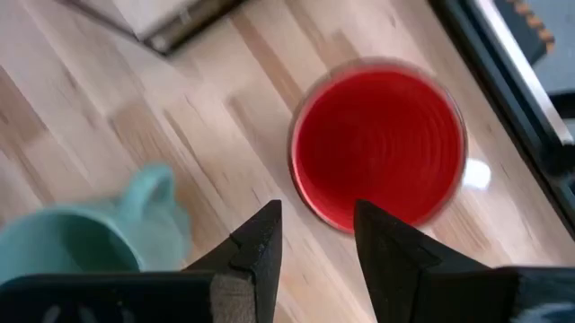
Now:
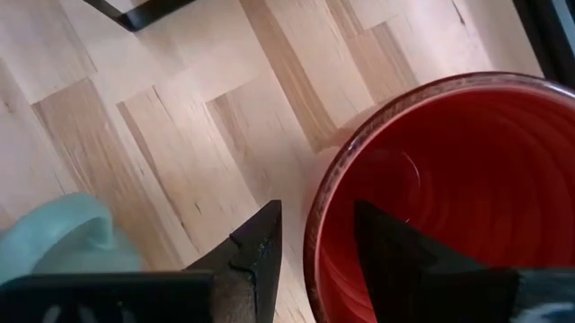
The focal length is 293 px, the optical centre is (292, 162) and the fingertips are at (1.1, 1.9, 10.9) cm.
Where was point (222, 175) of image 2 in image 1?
[239, 152]
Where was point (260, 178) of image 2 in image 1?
[266, 149]
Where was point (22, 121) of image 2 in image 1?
[102, 134]
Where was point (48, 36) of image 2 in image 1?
[111, 71]
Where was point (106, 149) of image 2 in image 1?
[158, 145]
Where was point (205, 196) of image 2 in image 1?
[229, 168]
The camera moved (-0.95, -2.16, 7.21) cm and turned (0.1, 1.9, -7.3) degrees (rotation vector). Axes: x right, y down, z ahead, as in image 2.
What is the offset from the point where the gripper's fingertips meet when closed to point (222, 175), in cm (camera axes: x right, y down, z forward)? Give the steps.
In image 1: (239, 152)
Lens distortion: small
With the camera's turn undone = (239, 152) rotated by (-0.1, -1.9, 7.3) degrees = (231, 145)
Parallax in y = 145 − 175 = -30 px
Pixels from centre = 145 − 162 = -17 px
Depth = (focal length × move down − pixels from centre × move ahead) / parallax = (293 × (-2.16) − (-17) × 7.21) / (-30) = (-632.88 − (-122.57)) / (-30) = -510.31 / (-30) = 17.0 cm
Right of the camera = (x − centre x) × depth / focal length = (222 − 292) × 17.0 / 293 = -4.1 cm
Down from the camera = (y − centre y) × depth / focal length = (175 − 162) × 17.0 / 293 = 0.8 cm
From the fingertips = (right, down, depth) − fingertips = (-4.1, 0.8, 17.0) − (1.1, 1.9, 10.9) = (-5.2, -1.1, 6.1) cm
Between the fingers? no
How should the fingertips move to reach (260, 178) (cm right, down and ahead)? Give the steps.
In image 1: (266, 149)
Lens distortion: small
With the camera's turn undone = (266, 149) rotated by (-0.1, -1.9, 7.3) degrees = (258, 146)
Parallax in y = 146 − 178 = -32 px
Pixels from centre = 146 − 162 = -16 px
Depth = (focal length × move down − pixels from centre × move ahead) / parallax = (293 × (-2.16) − (-16) × 7.21) / (-32) = (-632.88 − (-115.36)) / (-32) = -517.52 / (-32) = 16.2 cm
Right of the camera = (x − centre x) × depth / focal length = (260 − 292) × 16.2 / 293 = -1.8 cm
Down from the camera = (y − centre y) × depth / focal length = (178 − 162) × 16.2 / 293 = 0.9 cm
From the fingertips = (right, down, depth) − fingertips = (-1.8, 0.9, 16.2) − (1.1, 1.9, 10.9) = (-2.9, -1.0, 5.3) cm
Between the fingers? no
